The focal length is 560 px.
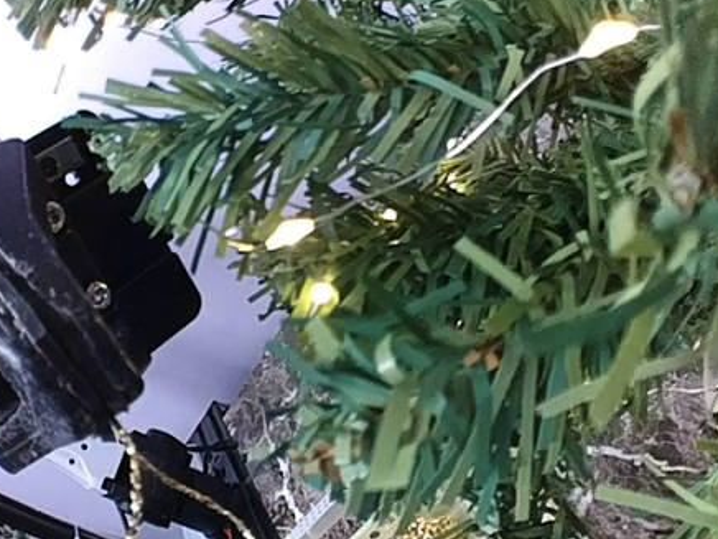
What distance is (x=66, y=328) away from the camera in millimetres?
63

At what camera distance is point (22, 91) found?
1.864ft

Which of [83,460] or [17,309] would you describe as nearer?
[17,309]

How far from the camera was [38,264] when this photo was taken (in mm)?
71

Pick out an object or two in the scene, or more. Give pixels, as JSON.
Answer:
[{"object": "thin gold cord", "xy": [135, 487]}]

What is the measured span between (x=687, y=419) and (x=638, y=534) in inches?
2.64

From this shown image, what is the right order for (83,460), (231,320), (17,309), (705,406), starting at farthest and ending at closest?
(231,320), (83,460), (705,406), (17,309)

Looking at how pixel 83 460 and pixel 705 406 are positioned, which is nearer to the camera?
pixel 705 406

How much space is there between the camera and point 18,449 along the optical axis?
0.095 metres

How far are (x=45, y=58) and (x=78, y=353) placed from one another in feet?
2.167

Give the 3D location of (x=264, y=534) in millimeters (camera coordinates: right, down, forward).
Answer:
(-87, 251, 490)

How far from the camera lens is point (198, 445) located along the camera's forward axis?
71.1 cm

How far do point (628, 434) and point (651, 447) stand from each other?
0.058 ft

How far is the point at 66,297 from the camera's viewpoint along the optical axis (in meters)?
0.066

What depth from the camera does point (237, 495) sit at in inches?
22.25

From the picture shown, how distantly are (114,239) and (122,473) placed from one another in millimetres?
411

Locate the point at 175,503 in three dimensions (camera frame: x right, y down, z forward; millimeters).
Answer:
(-171, 220, 480)

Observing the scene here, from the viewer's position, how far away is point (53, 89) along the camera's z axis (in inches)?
22.92
